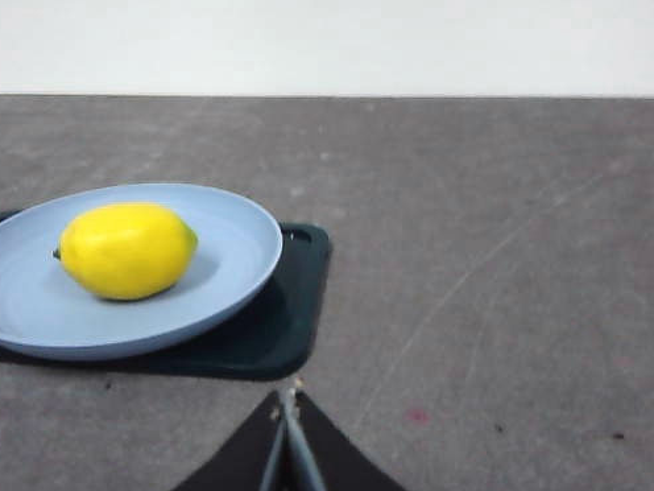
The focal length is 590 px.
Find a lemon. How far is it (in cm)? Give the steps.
Position in the image: (125, 248)
Endpoints: (58, 251), (193, 251)
Size in pixels = 193 − 58 = 135 px
Actual size ≈ 7.5 cm
Distance from the camera = focal length × actual size ÷ size in pixels = 590 × 7.5 ÷ 135 = 32.8 cm
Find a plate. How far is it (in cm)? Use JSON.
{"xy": [236, 260], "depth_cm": 38.9}
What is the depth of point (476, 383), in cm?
30.7
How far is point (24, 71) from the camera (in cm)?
76.7
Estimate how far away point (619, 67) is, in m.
0.674
